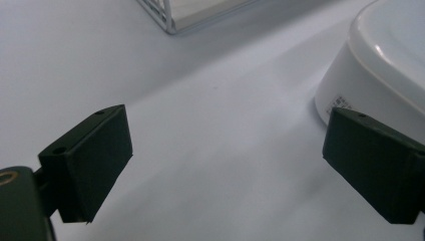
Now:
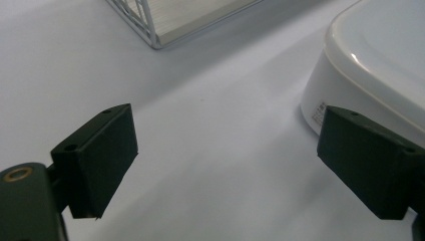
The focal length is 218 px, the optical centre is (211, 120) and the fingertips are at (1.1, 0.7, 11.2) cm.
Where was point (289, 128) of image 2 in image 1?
[300, 121]
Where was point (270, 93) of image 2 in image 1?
[284, 86]
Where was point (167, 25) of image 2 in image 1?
[184, 10]
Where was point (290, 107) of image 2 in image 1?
[303, 100]
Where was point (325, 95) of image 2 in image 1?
[342, 89]
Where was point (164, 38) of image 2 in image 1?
[180, 23]
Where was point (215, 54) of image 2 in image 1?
[230, 43]
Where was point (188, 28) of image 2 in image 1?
[205, 14]
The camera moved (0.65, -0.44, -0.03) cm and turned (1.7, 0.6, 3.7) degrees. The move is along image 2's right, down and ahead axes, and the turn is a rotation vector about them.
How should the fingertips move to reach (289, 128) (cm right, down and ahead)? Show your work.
Match in image 1: (300, 121)
Lens distortion: small
Corrected for the turn = (300, 121) rotated by (-1.7, -0.6, -3.7) degrees = (297, 122)
Parallax in x = 297 - 289 = 8 px, too small to triangulate
Depth ≈ 14.6 cm
Right of the camera = (x - centre x) * depth / focal length = (289 - 211) * 14.6 / 218 = 5.2 cm
Down from the camera = (y - centre y) * depth / focal length = (128 - 120) * 14.6 / 218 = 0.5 cm
Offset = (right, down, depth) - fingertips = (5.2, 0.5, 14.6) - (1.1, 0.7, 11.2) = (4.1, -0.2, 3.4) cm
Is that point where the fingertips would close? no
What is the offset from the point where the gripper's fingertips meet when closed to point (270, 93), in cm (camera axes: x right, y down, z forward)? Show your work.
Match in image 1: (284, 86)
Lens distortion: small
Corrected for the turn = (284, 86) rotated by (-1.7, -0.6, -3.7) degrees = (279, 88)
Parallax in x = 279 - 270 = 9 px, too small to triangulate
Depth ≈ 16.2 cm
Right of the camera = (x - centre x) * depth / focal length = (270 - 211) * 16.2 / 218 = 4.4 cm
Down from the camera = (y - centre y) * depth / focal length = (93 - 120) * 16.2 / 218 = -2.0 cm
Offset = (right, down, depth) - fingertips = (4.4, -2.0, 16.2) - (1.1, 0.7, 11.2) = (3.3, -2.7, 5.0) cm
Is that point where the fingertips would close? no
